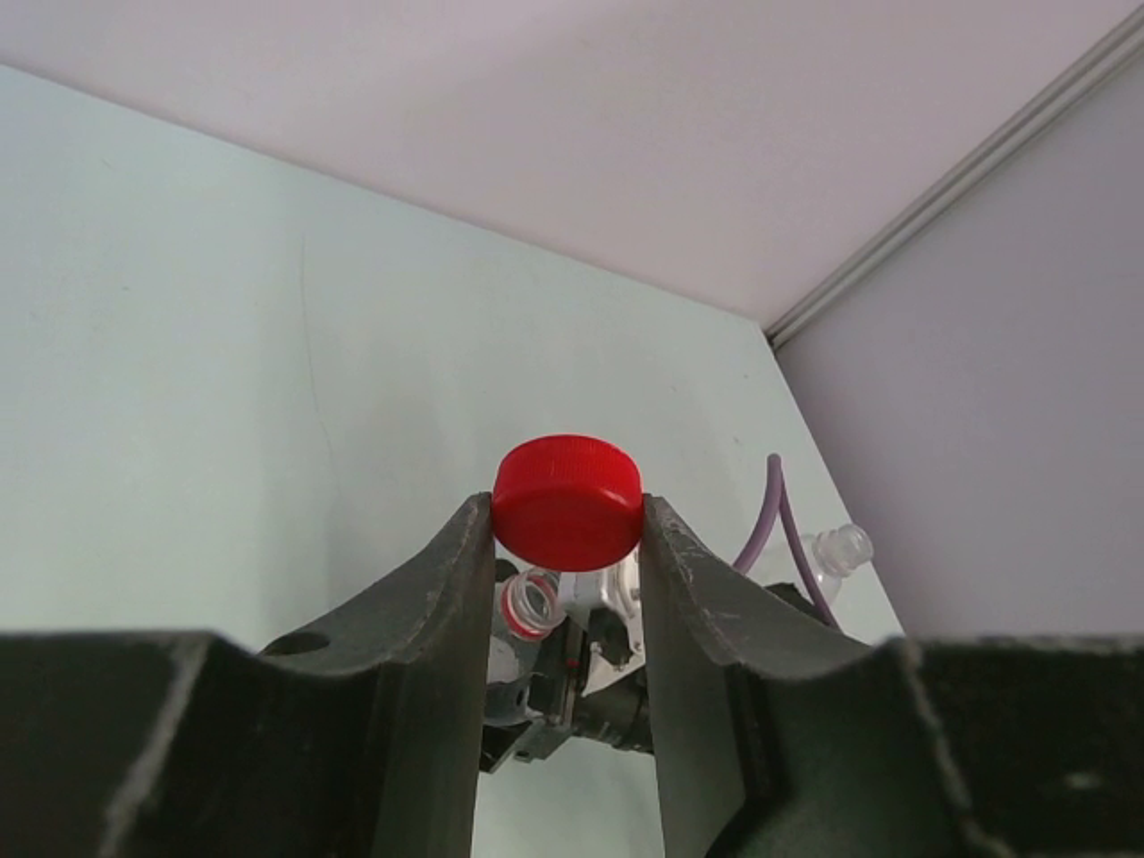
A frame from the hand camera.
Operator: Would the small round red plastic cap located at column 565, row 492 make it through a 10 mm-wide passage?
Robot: no
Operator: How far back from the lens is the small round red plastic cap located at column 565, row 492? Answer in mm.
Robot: Estimated at 135 mm.
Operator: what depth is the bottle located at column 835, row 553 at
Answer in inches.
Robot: Around 17.7 in.
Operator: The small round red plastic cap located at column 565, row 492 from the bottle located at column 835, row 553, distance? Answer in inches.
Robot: I get 14.3 in.
